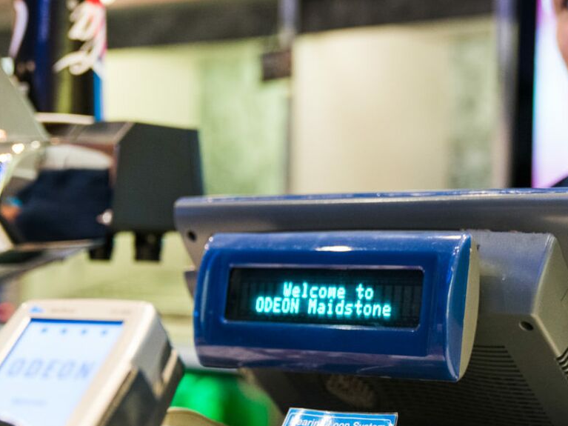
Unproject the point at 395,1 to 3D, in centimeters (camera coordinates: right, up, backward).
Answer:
(32, 61, -381)

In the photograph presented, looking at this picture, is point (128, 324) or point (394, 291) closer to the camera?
point (128, 324)

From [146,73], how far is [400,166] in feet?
3.27

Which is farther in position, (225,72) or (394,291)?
(225,72)

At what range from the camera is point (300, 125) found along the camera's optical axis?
13.1ft

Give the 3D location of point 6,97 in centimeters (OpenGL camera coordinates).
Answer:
(-21, 9, -99)

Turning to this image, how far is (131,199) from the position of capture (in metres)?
1.16

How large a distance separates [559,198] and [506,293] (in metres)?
0.08

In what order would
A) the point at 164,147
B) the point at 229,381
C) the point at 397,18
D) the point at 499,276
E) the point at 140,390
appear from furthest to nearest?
the point at 397,18
the point at 229,381
the point at 164,147
the point at 499,276
the point at 140,390

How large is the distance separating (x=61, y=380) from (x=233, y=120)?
3.49 metres

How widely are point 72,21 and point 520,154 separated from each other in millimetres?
2309

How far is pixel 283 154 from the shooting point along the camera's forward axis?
13.1ft

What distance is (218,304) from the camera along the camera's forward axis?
1043 mm

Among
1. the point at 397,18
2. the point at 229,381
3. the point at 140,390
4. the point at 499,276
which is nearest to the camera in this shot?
the point at 140,390

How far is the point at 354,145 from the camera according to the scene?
392 centimetres

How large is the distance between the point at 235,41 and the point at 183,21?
0.22 meters

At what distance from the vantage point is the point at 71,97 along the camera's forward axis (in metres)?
1.29

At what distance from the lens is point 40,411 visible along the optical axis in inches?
26.2

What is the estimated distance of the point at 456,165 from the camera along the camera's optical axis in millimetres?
3743

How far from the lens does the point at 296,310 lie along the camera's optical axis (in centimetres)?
100

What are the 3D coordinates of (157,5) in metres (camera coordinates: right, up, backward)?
(-0.41, 0.67, -4.27)

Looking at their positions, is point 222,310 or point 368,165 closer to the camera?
point 222,310

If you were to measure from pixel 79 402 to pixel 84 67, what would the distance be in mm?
694
